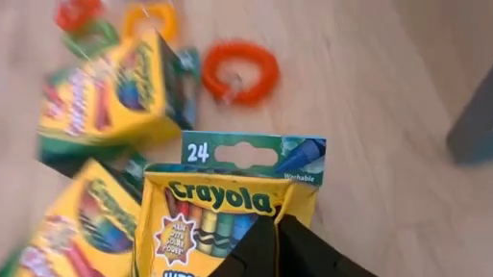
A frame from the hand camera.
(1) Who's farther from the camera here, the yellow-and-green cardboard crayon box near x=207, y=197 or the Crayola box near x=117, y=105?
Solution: The Crayola box, it's more distant.
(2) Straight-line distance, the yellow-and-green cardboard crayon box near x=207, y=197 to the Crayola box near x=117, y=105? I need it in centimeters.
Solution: Estimated: 12.9 centimeters.
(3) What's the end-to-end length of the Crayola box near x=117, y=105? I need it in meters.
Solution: 0.124 meters end to end.
